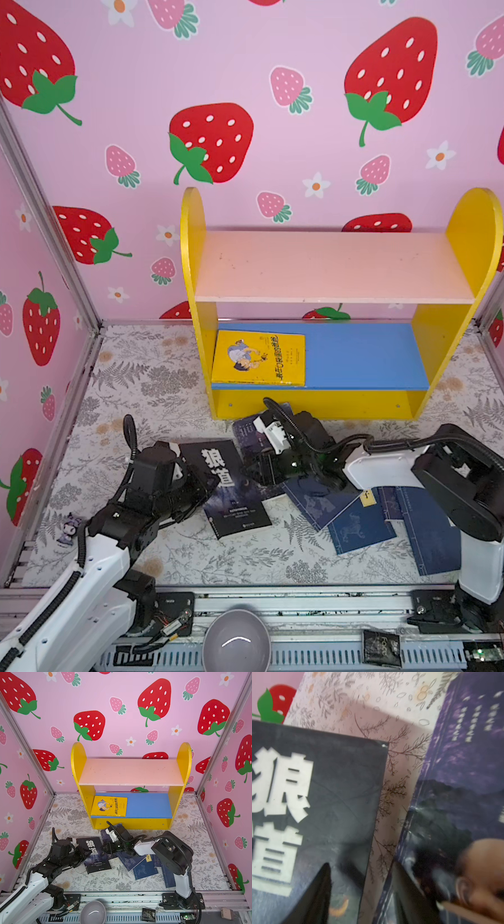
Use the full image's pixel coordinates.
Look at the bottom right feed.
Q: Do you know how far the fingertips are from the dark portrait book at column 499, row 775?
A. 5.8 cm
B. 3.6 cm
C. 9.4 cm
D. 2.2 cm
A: C.
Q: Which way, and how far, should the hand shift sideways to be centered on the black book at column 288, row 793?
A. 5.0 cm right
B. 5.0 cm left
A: B.
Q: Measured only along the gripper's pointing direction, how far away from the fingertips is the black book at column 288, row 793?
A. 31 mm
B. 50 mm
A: A.
